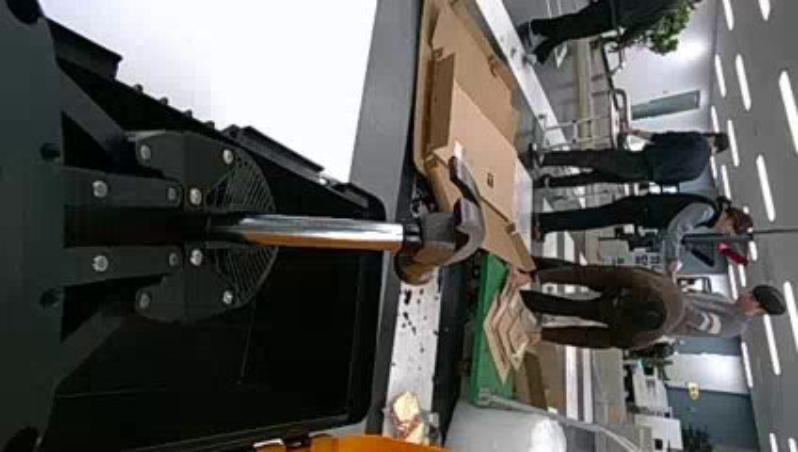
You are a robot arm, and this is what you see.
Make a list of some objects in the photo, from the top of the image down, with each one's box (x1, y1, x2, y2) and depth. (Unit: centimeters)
cardboard box: [414, 0, 535, 271]; 276.9 cm
black plastic crate: [0, 4, 386, 450]; 35.2 cm
cardboard box: [482, 298, 510, 382]; 235.7 cm
cardboard box: [497, 307, 518, 369]; 258.8 cm

